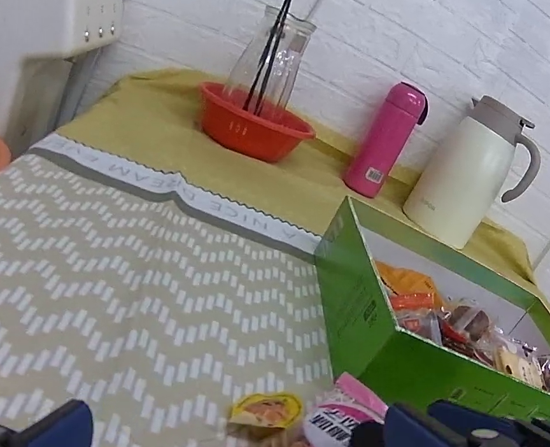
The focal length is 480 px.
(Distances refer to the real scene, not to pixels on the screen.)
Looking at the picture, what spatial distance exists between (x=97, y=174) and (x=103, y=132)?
0.114m

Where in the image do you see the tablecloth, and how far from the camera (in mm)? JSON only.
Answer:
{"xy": [105, 282], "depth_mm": 292}

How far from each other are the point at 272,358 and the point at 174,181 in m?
0.231

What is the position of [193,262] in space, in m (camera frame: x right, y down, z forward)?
(-0.063, 0.029, 0.363)

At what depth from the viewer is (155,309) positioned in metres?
0.293

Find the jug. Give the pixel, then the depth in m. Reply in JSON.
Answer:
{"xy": [461, 174], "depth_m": 0.745}

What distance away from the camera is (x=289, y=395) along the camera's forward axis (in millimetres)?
258

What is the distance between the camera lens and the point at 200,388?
0.252m

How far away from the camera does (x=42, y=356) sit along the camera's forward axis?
217 mm

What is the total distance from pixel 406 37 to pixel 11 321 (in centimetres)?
74.5

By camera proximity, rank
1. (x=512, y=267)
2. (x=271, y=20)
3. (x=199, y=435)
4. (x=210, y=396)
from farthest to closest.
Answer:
(x=512, y=267) → (x=271, y=20) → (x=210, y=396) → (x=199, y=435)

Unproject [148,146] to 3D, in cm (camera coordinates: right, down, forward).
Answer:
(-14.4, -9.2, 53.2)

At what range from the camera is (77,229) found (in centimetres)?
33.0

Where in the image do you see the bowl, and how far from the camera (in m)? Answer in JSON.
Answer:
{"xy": [254, 129], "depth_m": 0.634}

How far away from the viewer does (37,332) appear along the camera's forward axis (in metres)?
0.230

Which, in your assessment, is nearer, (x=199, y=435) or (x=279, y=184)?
(x=199, y=435)

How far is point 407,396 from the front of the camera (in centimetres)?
28.8

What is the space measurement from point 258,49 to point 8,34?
0.336m

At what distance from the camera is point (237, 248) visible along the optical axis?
0.414 m

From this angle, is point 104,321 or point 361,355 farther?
point 361,355
